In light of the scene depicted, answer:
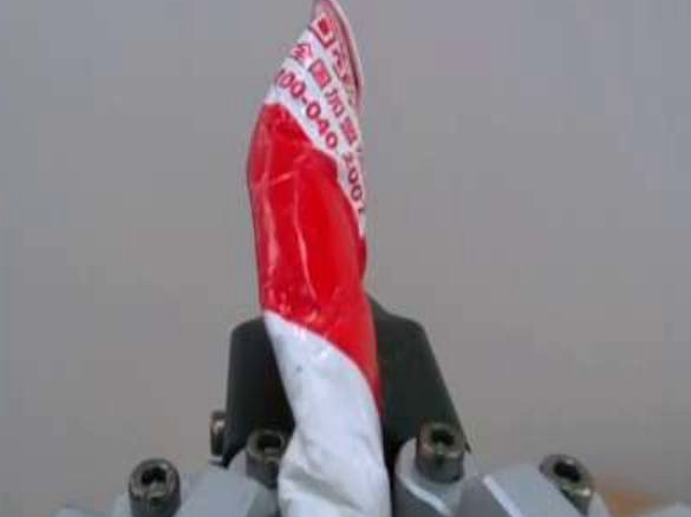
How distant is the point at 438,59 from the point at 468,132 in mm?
64

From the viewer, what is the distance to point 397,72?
0.631 metres

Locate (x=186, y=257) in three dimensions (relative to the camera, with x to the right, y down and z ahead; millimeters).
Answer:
(-212, -1, 747)

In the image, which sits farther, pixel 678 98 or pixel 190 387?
pixel 190 387

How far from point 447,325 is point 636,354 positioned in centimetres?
17.6

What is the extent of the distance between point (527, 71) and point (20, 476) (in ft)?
2.969

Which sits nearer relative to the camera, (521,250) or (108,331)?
(521,250)

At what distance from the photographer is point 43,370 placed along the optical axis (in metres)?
0.867

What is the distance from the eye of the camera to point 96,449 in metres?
0.842

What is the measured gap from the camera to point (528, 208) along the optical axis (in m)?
0.602

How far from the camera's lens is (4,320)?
2.910ft

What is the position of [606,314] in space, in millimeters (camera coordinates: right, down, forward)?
(249, 42, 588)

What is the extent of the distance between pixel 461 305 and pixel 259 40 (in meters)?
0.324

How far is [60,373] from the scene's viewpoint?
853mm

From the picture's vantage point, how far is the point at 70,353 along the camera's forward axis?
0.840 m

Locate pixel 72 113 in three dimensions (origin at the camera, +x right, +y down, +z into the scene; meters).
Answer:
(-0.390, -0.157, 0.790)

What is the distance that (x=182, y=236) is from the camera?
744 mm

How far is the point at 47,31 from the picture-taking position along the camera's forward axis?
792 millimetres

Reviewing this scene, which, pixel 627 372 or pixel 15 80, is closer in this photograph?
pixel 627 372

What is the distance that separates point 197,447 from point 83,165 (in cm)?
34.7

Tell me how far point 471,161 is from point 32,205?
2.127ft
